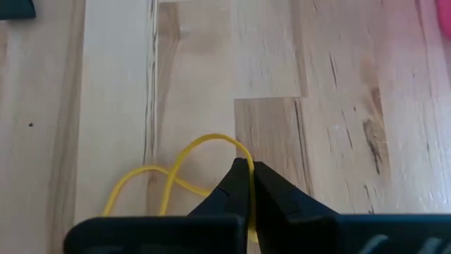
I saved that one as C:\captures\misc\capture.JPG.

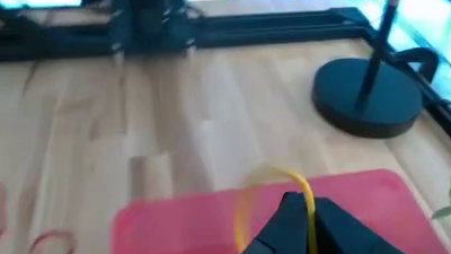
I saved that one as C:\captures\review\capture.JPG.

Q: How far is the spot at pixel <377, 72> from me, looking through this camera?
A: I'd estimate 48.1 cm.
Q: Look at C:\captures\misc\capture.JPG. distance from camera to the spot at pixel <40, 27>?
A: Around 13.6 cm.
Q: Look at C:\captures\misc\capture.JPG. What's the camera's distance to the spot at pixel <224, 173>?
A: It's about 12.6 cm away.
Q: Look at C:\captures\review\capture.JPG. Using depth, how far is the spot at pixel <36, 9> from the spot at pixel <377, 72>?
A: About 58.7 cm, straight-line.
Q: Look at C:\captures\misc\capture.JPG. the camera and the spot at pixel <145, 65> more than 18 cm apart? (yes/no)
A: No.
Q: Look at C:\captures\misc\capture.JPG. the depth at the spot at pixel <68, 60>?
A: The camera is 13.3 cm from the spot at pixel <68, 60>.
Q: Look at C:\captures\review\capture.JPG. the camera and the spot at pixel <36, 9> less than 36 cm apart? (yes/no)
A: No.
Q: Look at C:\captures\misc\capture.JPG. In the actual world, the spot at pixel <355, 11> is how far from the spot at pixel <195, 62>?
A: They're about 10.7 cm apart.
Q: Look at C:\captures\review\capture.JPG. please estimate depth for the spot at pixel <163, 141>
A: About 45.8 cm from the camera.
